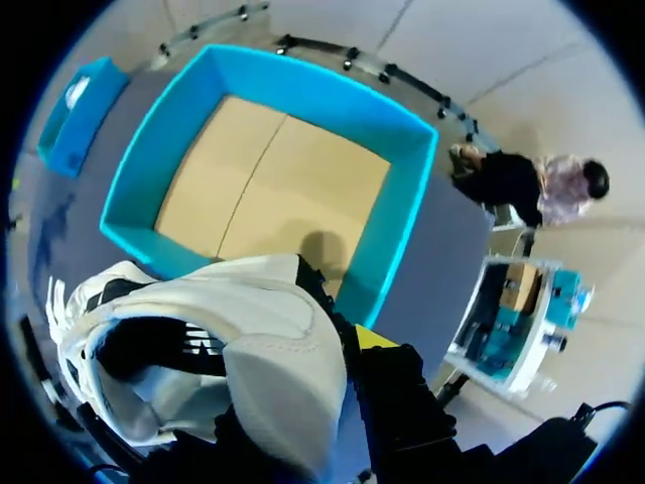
How far does the point at (x=469, y=231) lie from the point of view of this shot? Tell me briefly.

Estimated at 0.420 metres.

From the camera, how far is the point at (x=283, y=182)? Tell me briefly.

0.325 metres, roughly.

I need to know which is nearer the camera, the point at (x=486, y=329) or the point at (x=207, y=195). Tell me briefly.

Going with the point at (x=207, y=195).

camera to the point at (x=205, y=115) distance pls
Tell me briefly.

It's 0.273 metres away.

How far is the point at (x=248, y=171) from where the picture was taken? Tell me briefly.

The point at (x=248, y=171) sits about 0.311 metres away.

So how far away from us is the point at (x=406, y=309) in this picture? Tell me briefly.

Estimated at 0.386 metres.

How far is the point at (x=283, y=182) to the point at (x=248, y=171)? Tell me briefly.

roughly 0.063 metres

